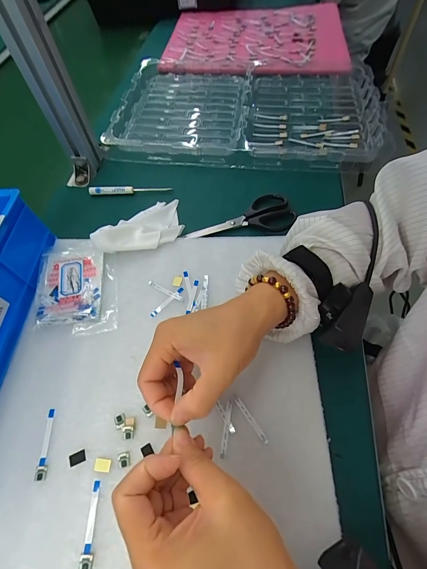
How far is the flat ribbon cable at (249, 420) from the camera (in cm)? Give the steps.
Endpoints: (235, 397), (267, 443)
Actual size ≈ 5.3 cm
Apparent size = √((267 - 235)² + (443 - 397)²) = 56 px
Focal length ≈ 290 px
Depth = focal length · actual size / apparent size = 290 · 5.3 / 56 = 27.4 cm
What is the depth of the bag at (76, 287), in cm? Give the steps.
Endpoints: (77, 240), (77, 335)
Actual size ≈ 12.0 cm
Apparent size = 335 - 240 = 95 px
Depth = focal length · actual size / apparent size = 290 · 12.0 / 95 = 36.6 cm
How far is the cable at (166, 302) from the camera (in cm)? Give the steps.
Endpoints: (150, 315), (183, 289)
Actual size ≈ 5.1 cm
Apparent size = √((183 - 150)² + (315 - 289)²) = 42 px
Depth = focal length · actual size / apparent size = 290 · 5.1 / 42 = 35.2 cm
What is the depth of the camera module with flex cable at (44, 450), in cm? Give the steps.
Endpoints: (54, 409), (39, 481)
Actual size ≈ 7.1 cm
Apparent size = √((54 - 39)² + (481 - 409)²) = 74 px
Depth = focal length · actual size / apparent size = 290 · 7.1 / 74 = 27.8 cm
